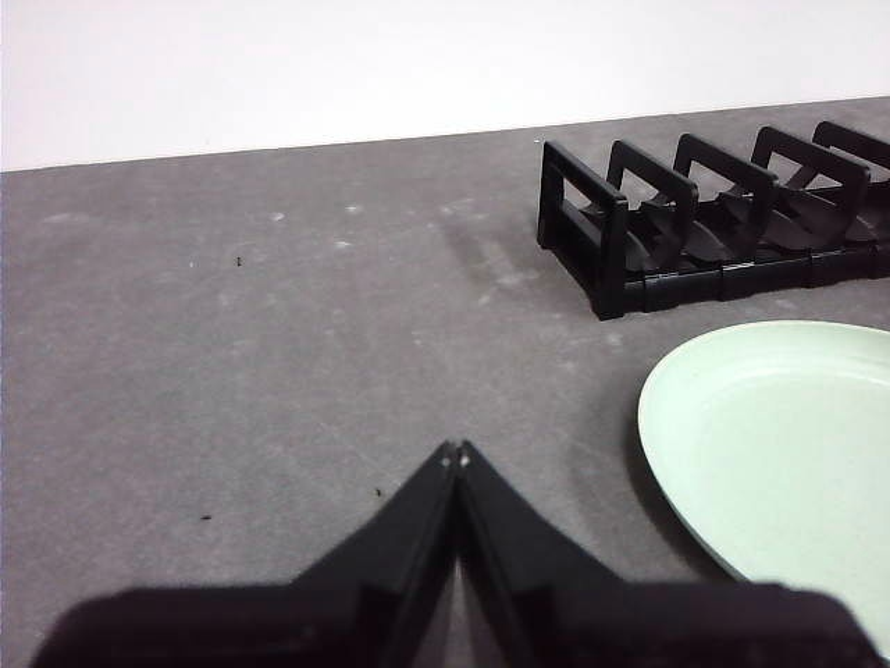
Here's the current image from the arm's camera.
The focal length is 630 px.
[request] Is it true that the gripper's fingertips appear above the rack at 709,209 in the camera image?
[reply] No.
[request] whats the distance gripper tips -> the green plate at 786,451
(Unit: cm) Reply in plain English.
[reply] Distance from the fingertips to the green plate at 786,451: 21.1 cm.
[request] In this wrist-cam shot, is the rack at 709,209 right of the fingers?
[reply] Yes.
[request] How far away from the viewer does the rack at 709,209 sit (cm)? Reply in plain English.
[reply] The rack at 709,209 sits 48.4 cm from the camera.
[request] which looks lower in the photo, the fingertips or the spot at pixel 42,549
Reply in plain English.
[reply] In the photo, the spot at pixel 42,549 appears lower than the fingertips.
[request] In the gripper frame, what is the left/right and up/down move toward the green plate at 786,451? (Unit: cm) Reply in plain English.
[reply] It's 14.7 cm to the right and 7.6 cm down.
